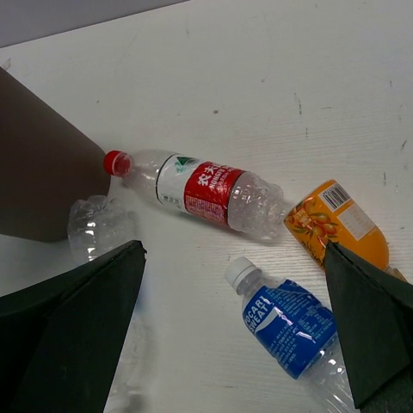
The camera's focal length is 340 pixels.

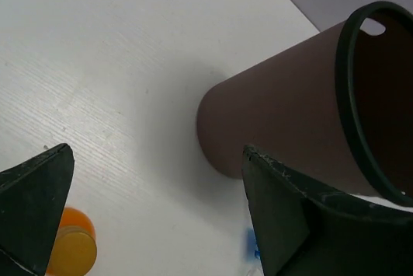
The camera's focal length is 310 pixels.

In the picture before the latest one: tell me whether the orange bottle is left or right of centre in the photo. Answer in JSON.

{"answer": "right"}

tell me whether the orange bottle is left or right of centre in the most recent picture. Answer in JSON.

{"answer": "left"}

